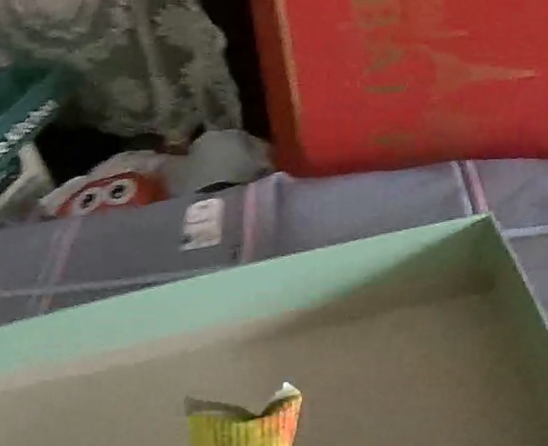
**Camera-wise, point (337, 18) or point (174, 437), which is closer?**
Point (174, 437).

**Estimate how far from the lens point (306, 19) is.**
0.51m.

**hey which is further back, point (272, 365) or point (543, 360)**
Point (272, 365).

**How far back from the lens is point (40, 118)?**
0.89m.

